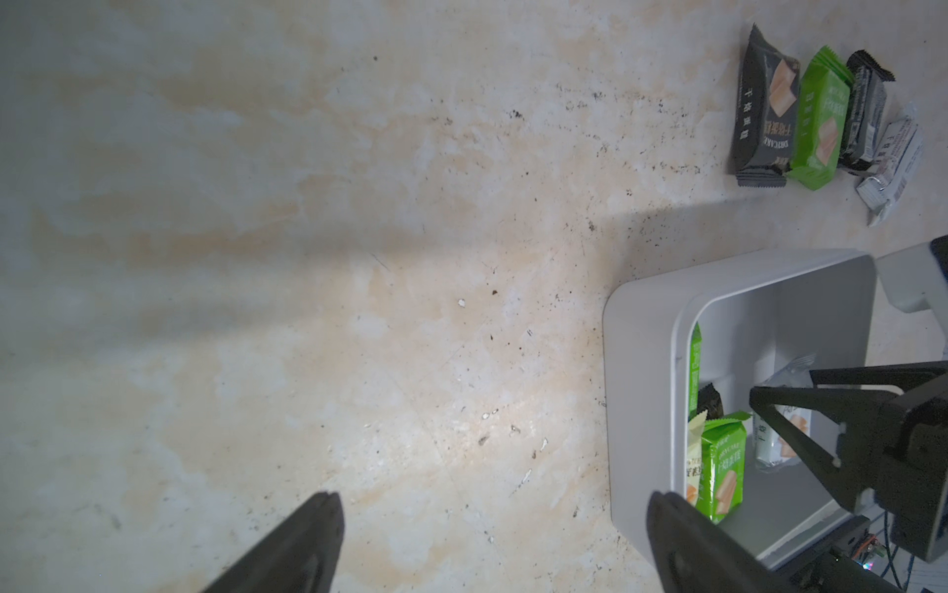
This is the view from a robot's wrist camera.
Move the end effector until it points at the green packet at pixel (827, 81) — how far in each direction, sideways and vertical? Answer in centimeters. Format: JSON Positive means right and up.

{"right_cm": 25.0, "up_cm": 11.4}

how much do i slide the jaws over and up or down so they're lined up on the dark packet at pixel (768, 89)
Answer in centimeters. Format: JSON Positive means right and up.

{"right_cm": 18.8, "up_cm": 10.7}

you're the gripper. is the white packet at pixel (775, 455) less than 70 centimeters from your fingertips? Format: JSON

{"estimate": true}

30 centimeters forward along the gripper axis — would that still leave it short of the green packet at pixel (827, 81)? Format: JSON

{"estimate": false}

